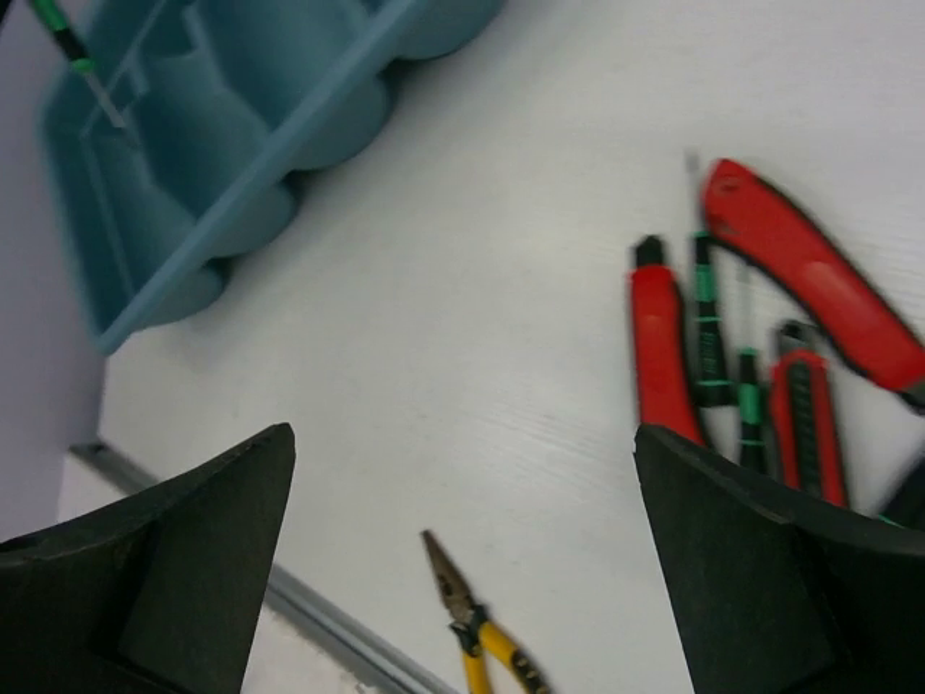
**Question:** Rotating the image by a half turn, which half holds the handle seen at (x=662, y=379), left or right?
**Answer:** Left.

**Question:** If the gripper moved left, as seen from its wrist camera, would that carry it toward the handle?
**Answer:** No.

